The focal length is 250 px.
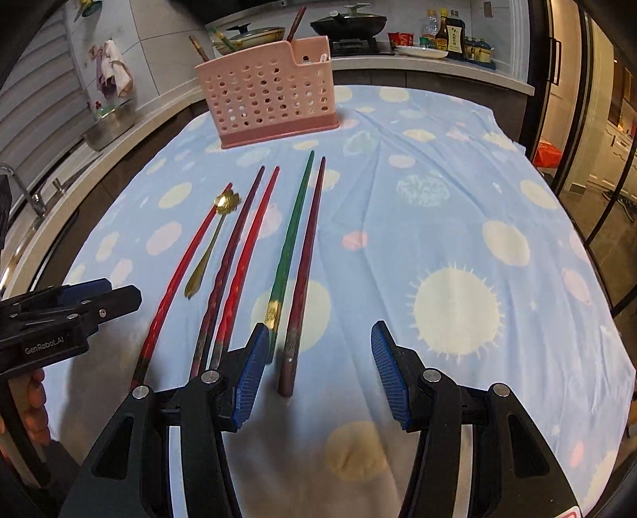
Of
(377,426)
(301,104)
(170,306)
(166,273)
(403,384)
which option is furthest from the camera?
(301,104)

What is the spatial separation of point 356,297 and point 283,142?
0.25 m

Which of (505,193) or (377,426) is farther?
(505,193)

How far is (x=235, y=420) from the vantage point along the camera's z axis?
6.3 cm

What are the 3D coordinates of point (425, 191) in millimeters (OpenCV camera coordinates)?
(97, -71, 206)

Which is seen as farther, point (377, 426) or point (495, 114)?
point (495, 114)

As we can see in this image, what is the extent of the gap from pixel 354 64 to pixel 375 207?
710 mm

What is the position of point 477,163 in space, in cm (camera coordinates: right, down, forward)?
(18.7, -12.4, 23.0)

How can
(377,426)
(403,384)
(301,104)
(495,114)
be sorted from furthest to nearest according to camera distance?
(495,114)
(301,104)
(377,426)
(403,384)

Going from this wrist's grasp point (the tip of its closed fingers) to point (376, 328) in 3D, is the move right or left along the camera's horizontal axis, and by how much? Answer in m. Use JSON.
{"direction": "right", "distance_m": 0.026}

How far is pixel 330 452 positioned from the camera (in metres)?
0.10

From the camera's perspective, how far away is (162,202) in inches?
10.48

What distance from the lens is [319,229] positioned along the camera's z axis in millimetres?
193

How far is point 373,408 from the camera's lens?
112 mm

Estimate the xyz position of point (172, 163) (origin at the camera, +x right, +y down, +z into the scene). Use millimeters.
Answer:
(-253, -178, 340)

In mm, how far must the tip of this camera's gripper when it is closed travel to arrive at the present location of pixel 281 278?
56

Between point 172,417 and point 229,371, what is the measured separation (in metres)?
0.03

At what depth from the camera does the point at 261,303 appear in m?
0.16

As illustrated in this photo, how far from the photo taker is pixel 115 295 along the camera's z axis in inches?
4.79

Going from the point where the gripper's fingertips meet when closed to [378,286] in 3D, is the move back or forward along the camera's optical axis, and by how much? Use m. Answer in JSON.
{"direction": "forward", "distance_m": 0.027}

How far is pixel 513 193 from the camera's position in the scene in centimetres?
19.5

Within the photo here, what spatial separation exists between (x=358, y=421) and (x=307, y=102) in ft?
1.16

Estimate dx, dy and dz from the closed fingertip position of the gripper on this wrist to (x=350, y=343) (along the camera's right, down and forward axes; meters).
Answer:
(0.016, 0.006, 0.007)

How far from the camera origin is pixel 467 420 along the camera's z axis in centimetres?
6.1

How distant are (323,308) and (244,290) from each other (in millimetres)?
58

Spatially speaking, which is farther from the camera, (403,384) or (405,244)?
(405,244)

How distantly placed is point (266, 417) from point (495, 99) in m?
1.05
